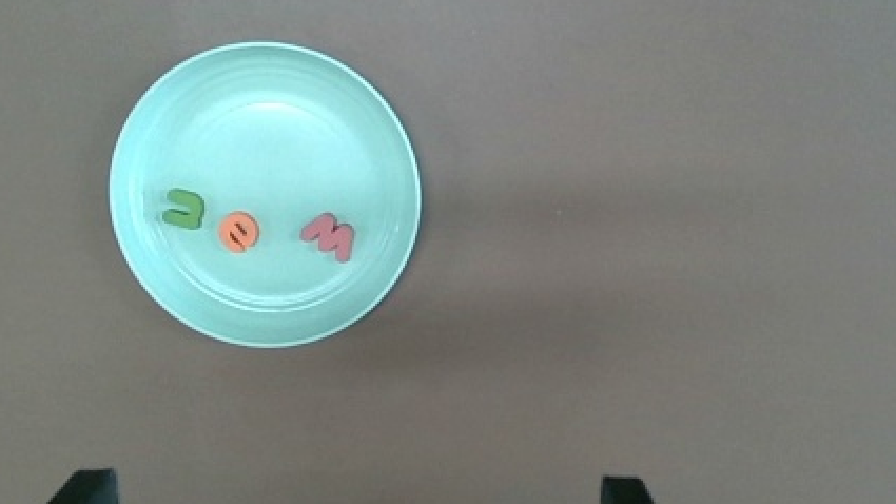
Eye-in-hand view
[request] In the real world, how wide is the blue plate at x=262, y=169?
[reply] Approx. 7.8 in
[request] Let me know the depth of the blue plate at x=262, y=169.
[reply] Approx. 21.2 in
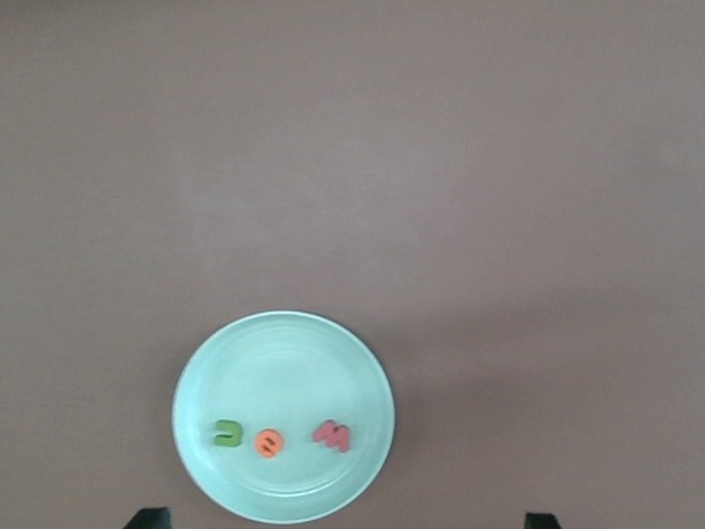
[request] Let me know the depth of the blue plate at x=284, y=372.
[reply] Approx. 22.0 in
